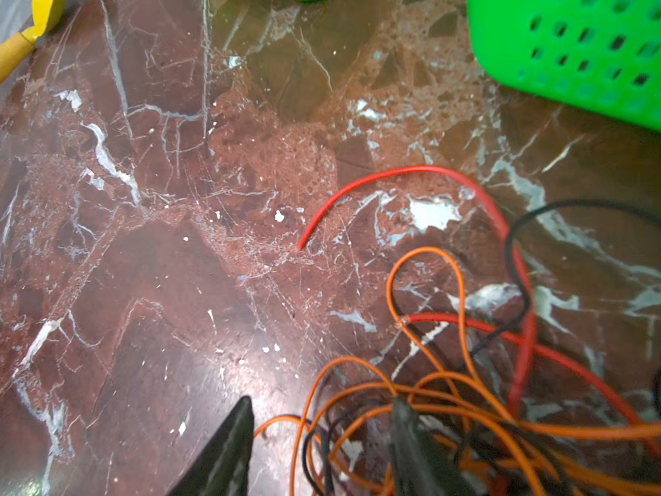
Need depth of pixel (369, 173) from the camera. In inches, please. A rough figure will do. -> Roughly 6 inches from the viewpoint.
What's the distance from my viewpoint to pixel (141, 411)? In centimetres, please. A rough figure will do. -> Pixel (141, 411) sits about 15 centimetres away.
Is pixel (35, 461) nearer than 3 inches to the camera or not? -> no
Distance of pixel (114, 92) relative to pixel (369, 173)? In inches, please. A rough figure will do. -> About 10 inches.
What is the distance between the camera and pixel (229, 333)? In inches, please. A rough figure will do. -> Its depth is about 6 inches.
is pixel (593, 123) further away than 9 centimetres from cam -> yes
